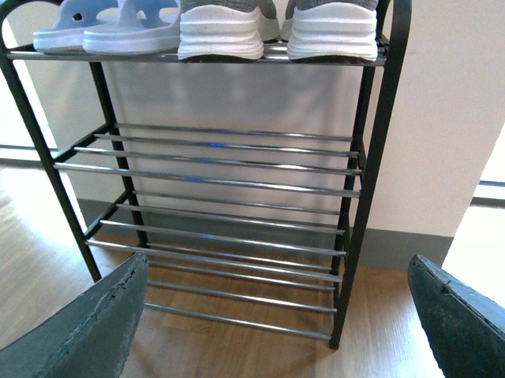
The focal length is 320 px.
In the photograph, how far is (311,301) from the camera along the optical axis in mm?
716

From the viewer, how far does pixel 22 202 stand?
1071 mm

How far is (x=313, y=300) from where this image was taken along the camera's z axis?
28.32 inches

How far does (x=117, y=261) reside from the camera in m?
0.830

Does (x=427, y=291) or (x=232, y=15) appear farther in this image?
(x=232, y=15)

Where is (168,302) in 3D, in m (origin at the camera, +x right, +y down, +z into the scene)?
(-0.197, 0.258, 0.733)

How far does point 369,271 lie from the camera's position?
2.615 ft

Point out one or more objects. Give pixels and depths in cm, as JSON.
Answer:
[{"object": "shoe rack", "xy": [367, 186], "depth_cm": 40.5}]

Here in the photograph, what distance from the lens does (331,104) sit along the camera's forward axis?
22.90 inches

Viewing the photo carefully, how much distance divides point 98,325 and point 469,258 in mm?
973

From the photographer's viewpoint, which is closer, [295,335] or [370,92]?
[370,92]

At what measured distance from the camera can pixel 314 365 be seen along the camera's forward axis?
0.609 m

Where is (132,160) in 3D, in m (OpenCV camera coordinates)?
(-0.286, -0.077, 0.743)

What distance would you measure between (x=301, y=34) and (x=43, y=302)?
794mm

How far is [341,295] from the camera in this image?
559mm

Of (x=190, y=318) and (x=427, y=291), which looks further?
(x=190, y=318)

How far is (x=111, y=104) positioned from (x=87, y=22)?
0.259 metres
